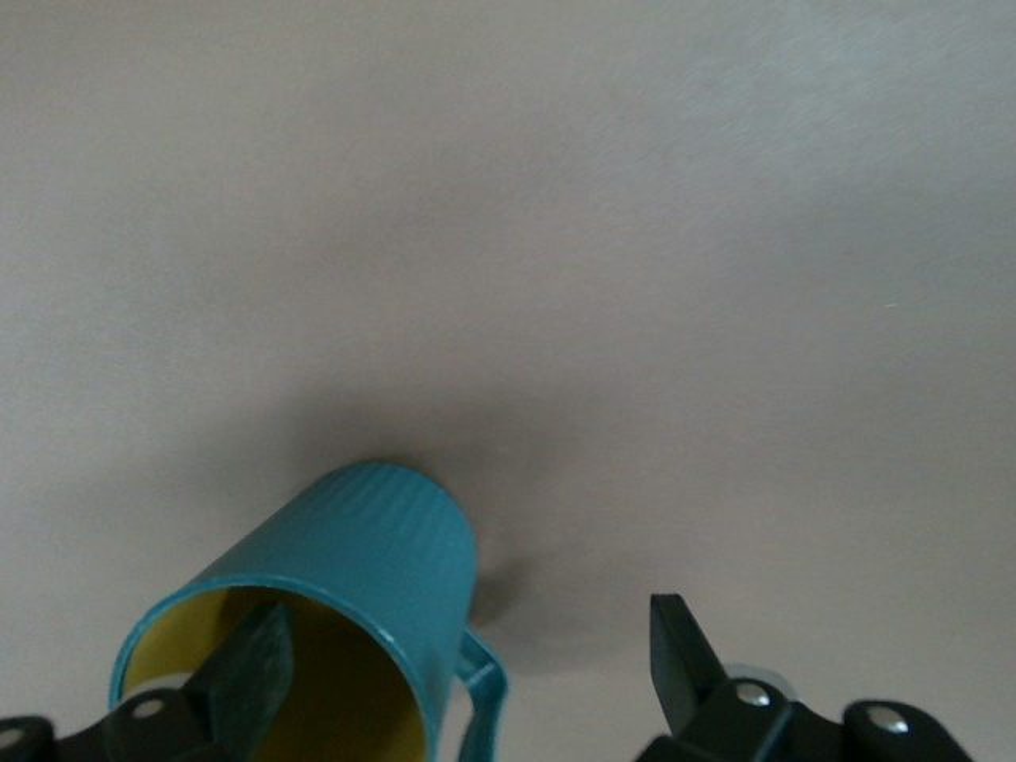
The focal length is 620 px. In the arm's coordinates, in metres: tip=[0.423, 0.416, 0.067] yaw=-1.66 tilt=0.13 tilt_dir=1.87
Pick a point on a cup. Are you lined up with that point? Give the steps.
Cup: at (343, 597)
Going straight down, the gripper lands at: (502, 514)
Offset right in the image ≈ -0.026 m
Offset up in the image ≈ 0.016 m (measured parallel to the ground, though from here the point appears below the landing spot)
Image right, in the arm's axes = (cos(yaw), sin(yaw)) = (cos(-1.66), sin(-1.66)) = (-0.089, -0.996)
Image up, in the arm's axes = (-sin(yaw), cos(yaw)) = (0.996, -0.089)
Move = offset right × image right + offset up × image up = -0.026 × (-0.089, -0.996) + 0.016 × (0.996, -0.089) = (0.018, 0.024) m
New position = tip + move = (0.423, 0.416) + (0.018, 0.024) = (0.441, 0.440) m
Distance to move = √(0.018² + 0.024²) = 0.030 m
Lined up (within 0.02 m)? 0.030 ≥ 0.02, so no
